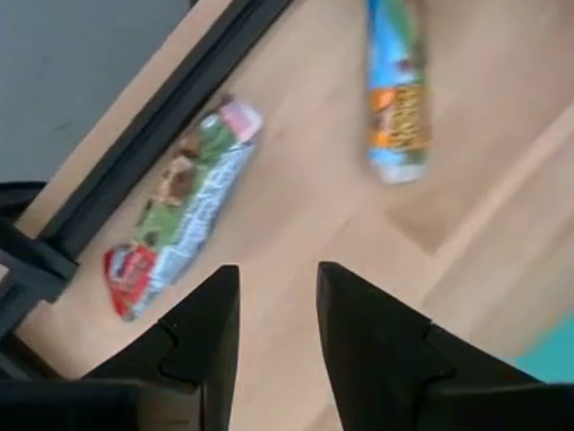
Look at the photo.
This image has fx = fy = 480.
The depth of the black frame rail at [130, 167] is 236 mm.
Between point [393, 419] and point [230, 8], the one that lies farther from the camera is point [230, 8].
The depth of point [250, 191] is 253 mm.
